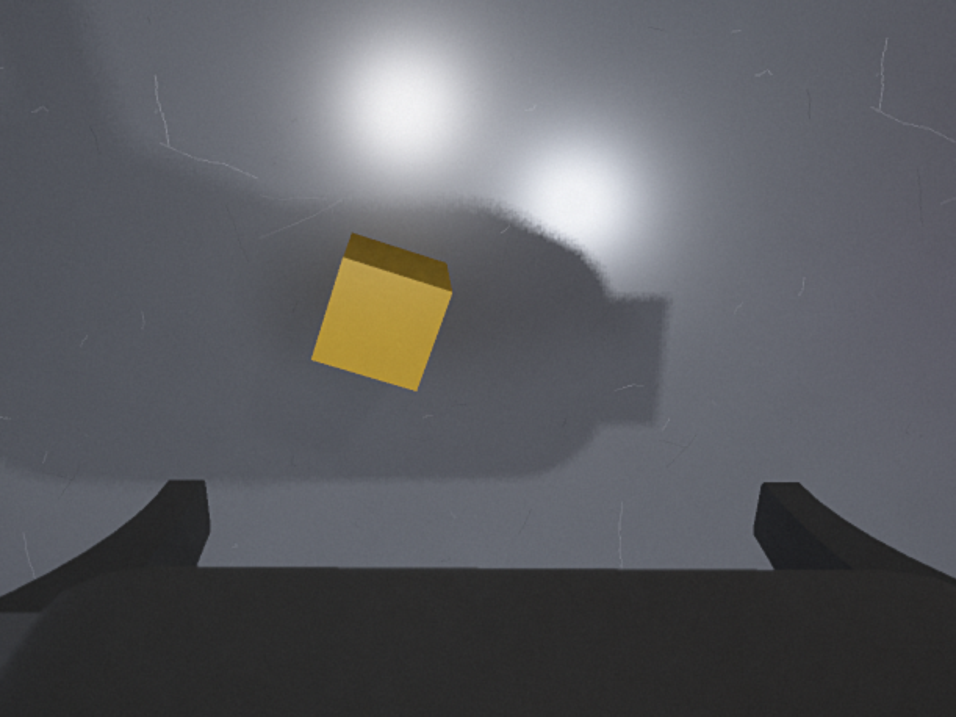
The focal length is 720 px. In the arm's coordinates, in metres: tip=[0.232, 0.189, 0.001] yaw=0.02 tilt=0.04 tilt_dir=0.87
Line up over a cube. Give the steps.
Cube: at (384, 312)
Spot straight below the gripper: (463, 396)
Offset right in the image ≈ -0.019 m
Offset up in the image ≈ 0.030 m
Image right, in the arm's axes = (cos(yaw), sin(yaw)) = (cos(0.02), sin(0.02)) = (1.000, 0.020)
Image up, in the arm's axes = (-sin(yaw), cos(yaw)) = (-0.020, 1.000)
Move = offset right × image right + offset up × image up = -0.019 × (1.000, 0.020) + 0.030 × (-0.020, 1.000) = (-0.020, 0.030) m
Goal = tip + move = (0.232, 0.189) + (-0.020, 0.030) = (0.212, 0.219) m
Length of the move = √((-0.020)² + 0.030²) = 0.036 m
Already lined up (within 0.02 m)? 0.036 ≥ 0.02, so no
